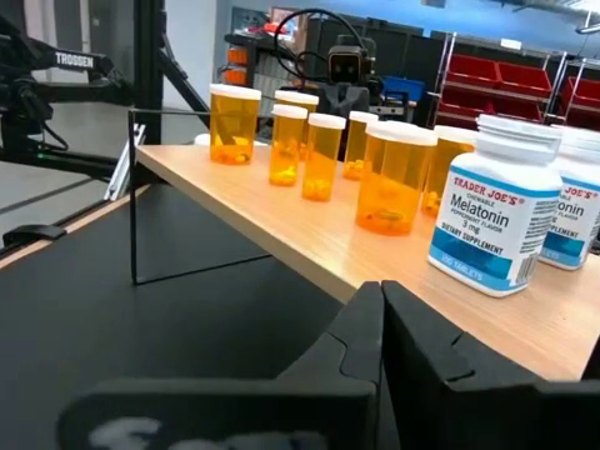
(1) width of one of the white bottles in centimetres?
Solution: about 5.3 cm
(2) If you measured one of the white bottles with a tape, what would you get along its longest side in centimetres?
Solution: about 8.1 cm
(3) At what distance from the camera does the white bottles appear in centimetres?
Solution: about 18.8 cm
